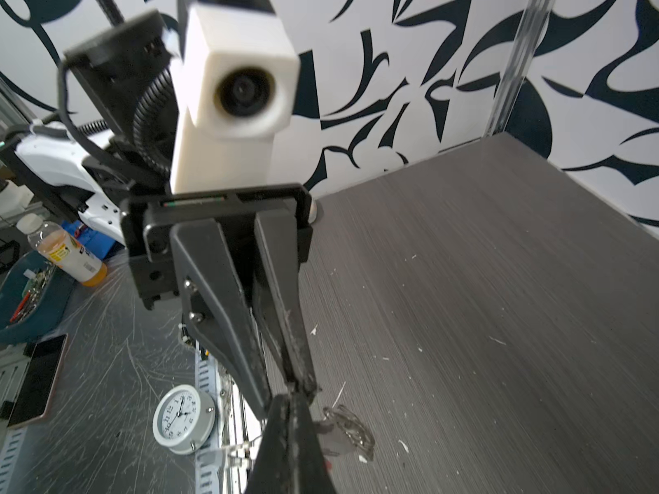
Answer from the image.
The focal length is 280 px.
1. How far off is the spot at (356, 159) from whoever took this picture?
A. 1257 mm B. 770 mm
B
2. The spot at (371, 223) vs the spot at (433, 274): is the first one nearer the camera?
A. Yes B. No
B
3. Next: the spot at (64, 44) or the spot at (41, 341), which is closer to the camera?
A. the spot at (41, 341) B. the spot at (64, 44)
B
